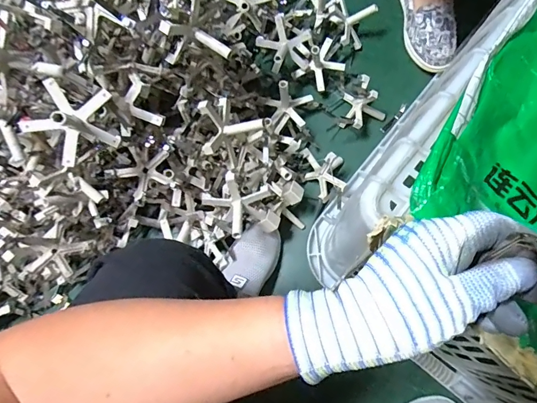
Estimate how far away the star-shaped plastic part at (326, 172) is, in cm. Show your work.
Opposite edges: (306, 148), (323, 203)
True size ≈ 10.9 cm
Apparent size = √((323 - 306)² + (203 - 148)²) = 58 px
Focal length ≈ 390 px
Depth = focal length · true size / apparent size = 390 · 10.9 / 58 = 73.3 cm
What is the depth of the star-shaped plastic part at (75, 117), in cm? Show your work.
Opposite edges: (18, 122), (120, 141)
True size ≈ 12.9 cm
Apparent size = √((120 - 18)² + (141 - 122)²) = 104 px
Depth = focal length · true size / apparent size = 390 · 12.9 / 104 = 48.4 cm
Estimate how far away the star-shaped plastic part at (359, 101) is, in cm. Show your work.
Opposite edges: (360, 74), (360, 129)
True size ≈ 10.9 cm
Apparent size = 129 - 74 = 55 px
Depth = focal length · true size / apparent size = 390 · 10.9 / 55 = 77.3 cm
